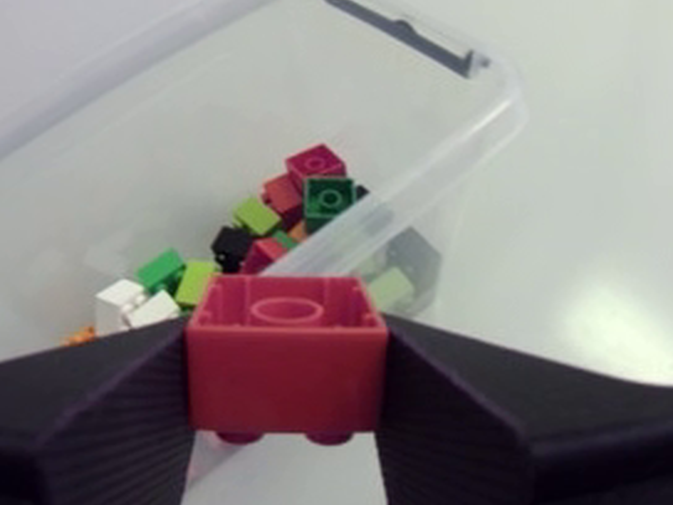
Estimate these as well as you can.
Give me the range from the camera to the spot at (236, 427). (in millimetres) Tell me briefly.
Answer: 94mm.
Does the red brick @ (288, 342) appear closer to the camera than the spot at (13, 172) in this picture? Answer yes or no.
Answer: yes
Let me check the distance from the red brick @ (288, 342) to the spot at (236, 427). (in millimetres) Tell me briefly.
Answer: About 19mm apart.
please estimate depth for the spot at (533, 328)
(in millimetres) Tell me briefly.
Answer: The depth is 347mm.
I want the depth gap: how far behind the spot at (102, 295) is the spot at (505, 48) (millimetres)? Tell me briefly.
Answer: The spot at (505, 48) is 168mm farther back.
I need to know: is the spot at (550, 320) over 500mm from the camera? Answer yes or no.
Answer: no
